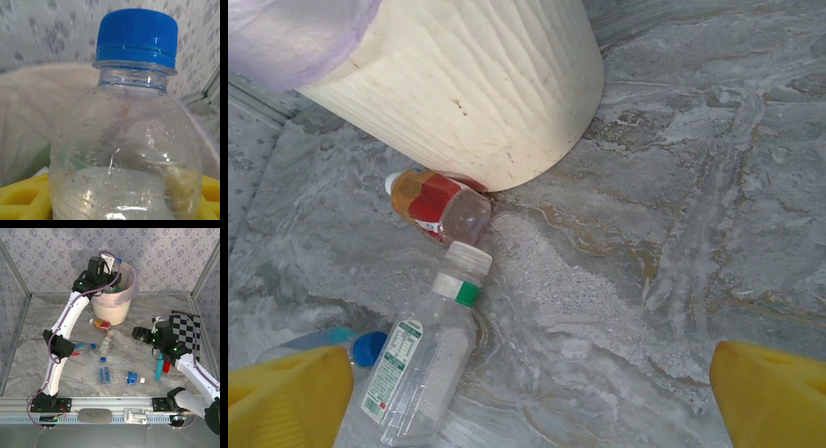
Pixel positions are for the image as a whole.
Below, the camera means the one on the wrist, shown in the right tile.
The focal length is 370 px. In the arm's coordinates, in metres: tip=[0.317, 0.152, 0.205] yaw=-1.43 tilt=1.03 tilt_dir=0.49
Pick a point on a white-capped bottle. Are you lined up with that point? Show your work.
White-capped bottle: at (429, 359)
Going straight down, the gripper lands at: (674, 394)
Gap right in the image: about -0.165 m
Gap up in the image: about 0.030 m
Image right, in the arm's axes = (cos(yaw), sin(yaw)) = (cos(-1.43), sin(-1.43)) = (0.140, -0.990)
Image up, in the arm's axes = (-sin(yaw), cos(yaw)) = (0.990, 0.140)
Move = gap right * image right + gap up * image up = -0.165 * (0.140, -0.990) + 0.030 * (0.990, 0.140) = (0.007, 0.168) m
New position = tip + move = (0.317, 0.152) + (0.007, 0.168) = (0.324, 0.320) m
Length of the move = sqrt(0.007^2 + 0.168^2) = 0.168 m
Lined up (within 0.02 m)? 0.168 >= 0.02, so no
